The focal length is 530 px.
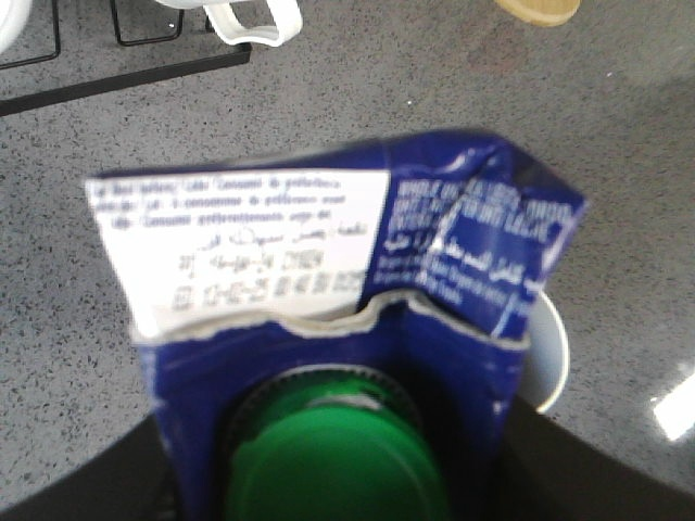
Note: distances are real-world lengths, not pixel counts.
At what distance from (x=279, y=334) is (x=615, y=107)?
1.815ft

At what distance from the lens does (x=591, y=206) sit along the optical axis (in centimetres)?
48.0

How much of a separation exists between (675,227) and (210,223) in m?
0.546

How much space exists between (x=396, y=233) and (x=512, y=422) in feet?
0.117

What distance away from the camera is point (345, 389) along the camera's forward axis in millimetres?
79

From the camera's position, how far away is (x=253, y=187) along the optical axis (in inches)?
2.45

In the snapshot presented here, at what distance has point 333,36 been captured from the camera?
46.2cm

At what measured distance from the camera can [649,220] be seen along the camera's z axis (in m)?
0.495

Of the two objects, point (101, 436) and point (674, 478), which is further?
point (674, 478)

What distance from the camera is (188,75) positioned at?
40.6 centimetres

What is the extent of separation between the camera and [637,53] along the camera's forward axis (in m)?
0.574

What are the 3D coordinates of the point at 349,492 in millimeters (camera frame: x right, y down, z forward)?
(0, 35, 72)

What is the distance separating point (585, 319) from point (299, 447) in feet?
1.374

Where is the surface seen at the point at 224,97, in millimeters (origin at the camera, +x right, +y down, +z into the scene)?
(-95, -107, 410)

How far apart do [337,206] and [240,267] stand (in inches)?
0.57

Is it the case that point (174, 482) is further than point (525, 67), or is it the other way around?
point (525, 67)

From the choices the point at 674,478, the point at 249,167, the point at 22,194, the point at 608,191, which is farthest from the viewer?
the point at 608,191

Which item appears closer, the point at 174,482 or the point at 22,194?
the point at 174,482

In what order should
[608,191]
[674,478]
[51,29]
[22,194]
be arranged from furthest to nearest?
[608,191] → [674,478] → [51,29] → [22,194]

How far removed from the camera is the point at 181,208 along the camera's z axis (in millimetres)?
60

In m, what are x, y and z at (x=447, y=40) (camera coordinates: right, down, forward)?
(0.093, -0.182, 0.498)

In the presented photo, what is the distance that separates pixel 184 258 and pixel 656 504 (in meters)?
0.063

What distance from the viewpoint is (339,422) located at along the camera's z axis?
0.233 ft
